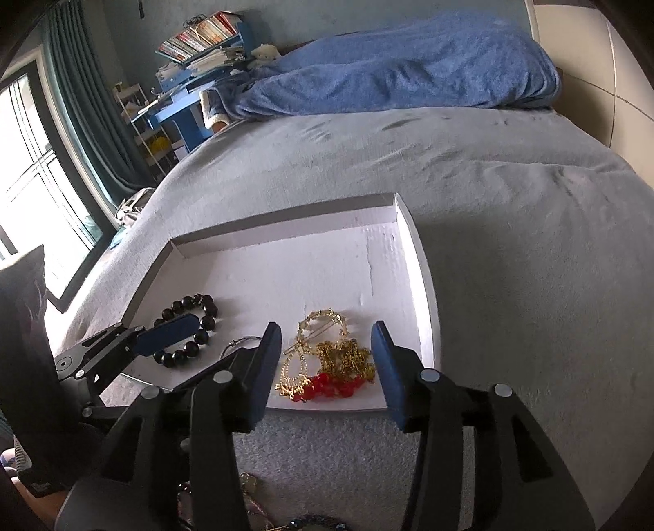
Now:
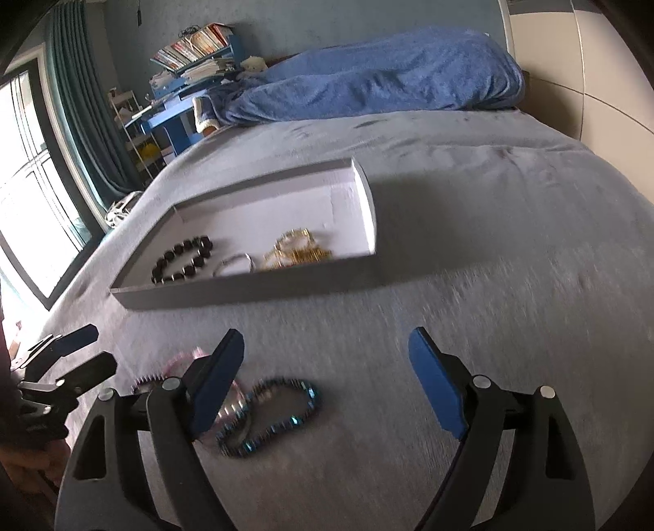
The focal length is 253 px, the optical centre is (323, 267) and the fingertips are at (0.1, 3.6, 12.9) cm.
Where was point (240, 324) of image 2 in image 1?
[260, 444]
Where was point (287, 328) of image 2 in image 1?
[317, 459]
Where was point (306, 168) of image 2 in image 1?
[334, 204]
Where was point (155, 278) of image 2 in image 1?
[155, 353]
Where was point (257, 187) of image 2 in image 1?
[271, 224]
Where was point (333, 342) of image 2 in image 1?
[371, 482]
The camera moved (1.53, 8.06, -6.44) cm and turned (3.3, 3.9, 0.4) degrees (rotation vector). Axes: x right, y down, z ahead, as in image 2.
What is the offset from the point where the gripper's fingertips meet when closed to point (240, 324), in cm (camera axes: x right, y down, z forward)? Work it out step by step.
In image 1: (260, 444)
Lens distortion: too large to triangulate
Depth: about 19.1 cm
Right of the camera: about -6.7 cm
Down from the camera: about 4.5 cm
From the fingertips = (right, down, depth) - fingertips = (-6.7, 4.5, 19.1) - (0.1, 3.6, 12.9) = (-6.8, 0.9, 6.2) cm
Between the fingers? no
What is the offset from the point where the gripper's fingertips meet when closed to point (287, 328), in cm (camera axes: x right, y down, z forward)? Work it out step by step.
In image 1: (317, 459)
Lens distortion: too large to triangulate
Depth: about 17.9 cm
Right of the camera: about -2.7 cm
Down from the camera: about 4.4 cm
From the fingertips = (right, down, depth) - fingertips = (-2.7, 4.4, 17.9) - (0.1, 3.6, 12.9) = (-2.8, 0.8, 5.0) cm
Between the fingers? no
